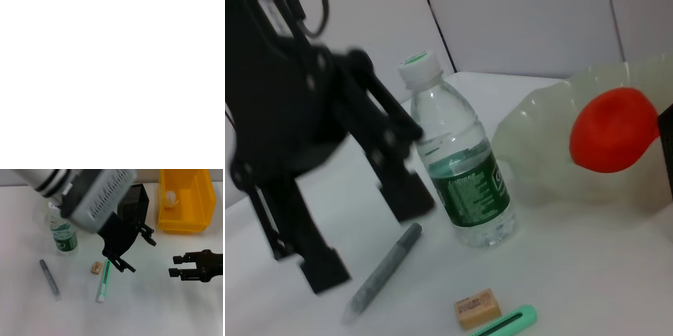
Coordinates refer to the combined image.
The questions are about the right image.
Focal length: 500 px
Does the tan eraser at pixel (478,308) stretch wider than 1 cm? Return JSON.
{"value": true}
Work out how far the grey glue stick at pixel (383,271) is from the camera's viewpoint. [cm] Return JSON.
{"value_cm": 47}
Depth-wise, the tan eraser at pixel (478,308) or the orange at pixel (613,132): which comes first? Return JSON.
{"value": "tan eraser"}
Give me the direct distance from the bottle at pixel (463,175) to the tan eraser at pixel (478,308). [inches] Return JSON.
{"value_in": 4}
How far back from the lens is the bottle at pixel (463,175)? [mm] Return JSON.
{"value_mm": 413}
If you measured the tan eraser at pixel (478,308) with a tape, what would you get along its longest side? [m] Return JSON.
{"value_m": 0.03}
